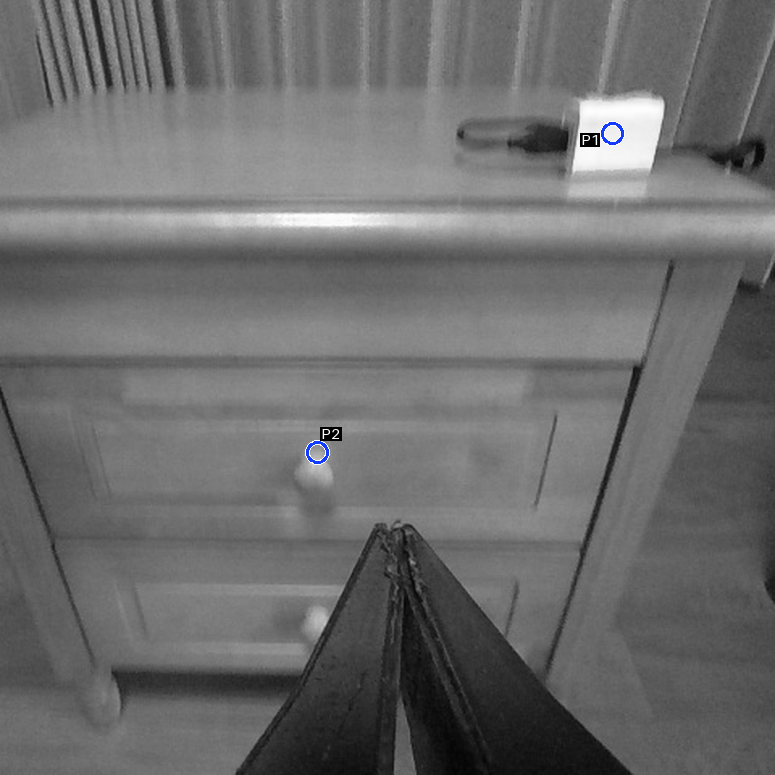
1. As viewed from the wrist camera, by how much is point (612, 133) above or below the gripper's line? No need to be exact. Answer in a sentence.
In the tool frame, the up-or-down offset from the tool line to point (612, 133) is 2 centimetres up.
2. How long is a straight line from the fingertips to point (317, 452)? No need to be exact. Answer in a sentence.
Right now, point (317, 452) is 30 centimetres from the gripper tips.
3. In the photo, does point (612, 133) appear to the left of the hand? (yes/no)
No
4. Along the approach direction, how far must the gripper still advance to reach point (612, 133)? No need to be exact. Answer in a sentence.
Moving straight along its axis, the tool tip reaches the level of point (612, 133) after 28 centimetres.
